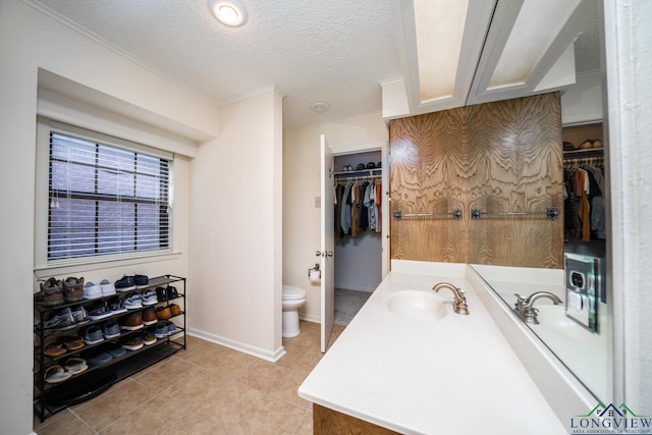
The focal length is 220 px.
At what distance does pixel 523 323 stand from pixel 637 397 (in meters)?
0.41

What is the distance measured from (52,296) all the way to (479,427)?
2171 mm

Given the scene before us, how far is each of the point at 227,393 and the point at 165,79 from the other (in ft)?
7.77

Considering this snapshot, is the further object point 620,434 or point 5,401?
point 5,401

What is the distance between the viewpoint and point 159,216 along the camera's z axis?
2.14 metres

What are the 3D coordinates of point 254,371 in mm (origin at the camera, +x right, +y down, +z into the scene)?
(-554, 1186, 1676)

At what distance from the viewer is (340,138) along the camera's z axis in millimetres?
2445

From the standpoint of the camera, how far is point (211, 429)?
120cm

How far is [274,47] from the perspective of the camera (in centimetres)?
145

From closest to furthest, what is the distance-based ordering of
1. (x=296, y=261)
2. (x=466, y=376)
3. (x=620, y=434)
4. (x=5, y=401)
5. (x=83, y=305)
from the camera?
(x=620, y=434)
(x=466, y=376)
(x=5, y=401)
(x=83, y=305)
(x=296, y=261)

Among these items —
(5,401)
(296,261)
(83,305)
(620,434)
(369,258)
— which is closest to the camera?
(620,434)

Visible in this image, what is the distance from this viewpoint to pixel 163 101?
1.72 meters

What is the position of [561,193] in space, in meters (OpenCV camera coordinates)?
(0.72, -0.07, 0.66)

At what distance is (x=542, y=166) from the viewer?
861mm

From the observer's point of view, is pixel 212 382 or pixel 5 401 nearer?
pixel 5 401

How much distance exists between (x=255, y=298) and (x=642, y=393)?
196 cm

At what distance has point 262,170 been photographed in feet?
6.15

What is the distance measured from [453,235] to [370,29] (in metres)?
1.47

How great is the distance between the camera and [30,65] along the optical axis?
1.14m

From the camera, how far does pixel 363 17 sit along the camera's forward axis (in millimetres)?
1236

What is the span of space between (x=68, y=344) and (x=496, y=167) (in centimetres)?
286

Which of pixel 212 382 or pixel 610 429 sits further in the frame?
pixel 212 382

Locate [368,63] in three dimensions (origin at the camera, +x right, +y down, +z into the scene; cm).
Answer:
(31, -112, 159)
